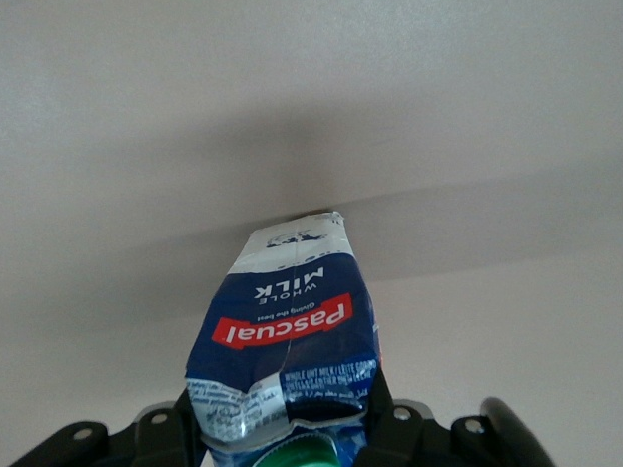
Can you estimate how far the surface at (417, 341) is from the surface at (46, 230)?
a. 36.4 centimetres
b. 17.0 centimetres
a.
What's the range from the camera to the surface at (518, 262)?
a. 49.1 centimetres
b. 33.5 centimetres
b.
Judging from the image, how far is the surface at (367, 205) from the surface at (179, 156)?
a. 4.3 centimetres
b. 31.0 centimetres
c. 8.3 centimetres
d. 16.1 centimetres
d.
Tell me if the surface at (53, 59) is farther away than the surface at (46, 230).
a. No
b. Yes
a.
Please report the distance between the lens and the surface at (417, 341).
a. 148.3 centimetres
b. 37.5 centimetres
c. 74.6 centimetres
b.
